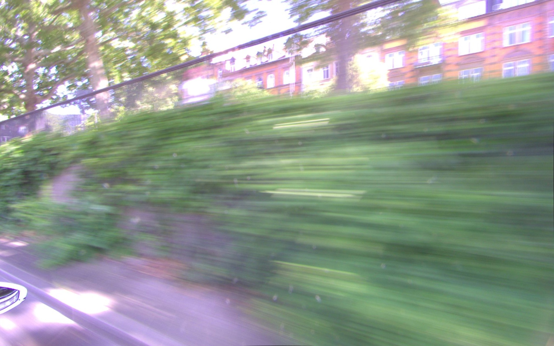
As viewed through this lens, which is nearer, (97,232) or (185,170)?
(185,170)

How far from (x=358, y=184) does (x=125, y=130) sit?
3.42 meters

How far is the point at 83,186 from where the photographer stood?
509 centimetres

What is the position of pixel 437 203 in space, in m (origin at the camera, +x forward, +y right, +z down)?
(1.76, 0.99, 0.15)

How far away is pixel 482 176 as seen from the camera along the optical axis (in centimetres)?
186

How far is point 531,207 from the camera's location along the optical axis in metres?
1.63

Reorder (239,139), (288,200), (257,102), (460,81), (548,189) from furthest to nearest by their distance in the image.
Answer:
(257,102) → (239,139) → (460,81) → (288,200) → (548,189)

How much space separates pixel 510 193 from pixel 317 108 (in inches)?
66.8

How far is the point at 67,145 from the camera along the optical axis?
539 centimetres

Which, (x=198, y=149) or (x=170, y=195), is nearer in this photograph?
(x=198, y=149)

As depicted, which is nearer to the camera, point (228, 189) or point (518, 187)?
point (518, 187)

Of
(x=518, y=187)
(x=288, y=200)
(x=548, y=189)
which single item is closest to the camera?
(x=548, y=189)

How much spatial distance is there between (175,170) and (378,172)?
236cm

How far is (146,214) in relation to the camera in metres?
4.52

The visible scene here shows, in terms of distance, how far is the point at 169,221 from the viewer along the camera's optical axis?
3.50 meters

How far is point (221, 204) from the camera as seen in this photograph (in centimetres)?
322

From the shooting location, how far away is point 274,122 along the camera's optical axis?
2.68 m

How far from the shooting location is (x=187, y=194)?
351 cm

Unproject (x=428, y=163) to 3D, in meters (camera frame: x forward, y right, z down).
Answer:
(1.97, 1.05, -0.10)

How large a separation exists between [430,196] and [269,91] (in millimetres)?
1594

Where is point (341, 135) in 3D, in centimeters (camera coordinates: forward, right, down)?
(255, 57, -37)

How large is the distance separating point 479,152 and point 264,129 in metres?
1.77

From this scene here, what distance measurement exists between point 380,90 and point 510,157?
1046mm
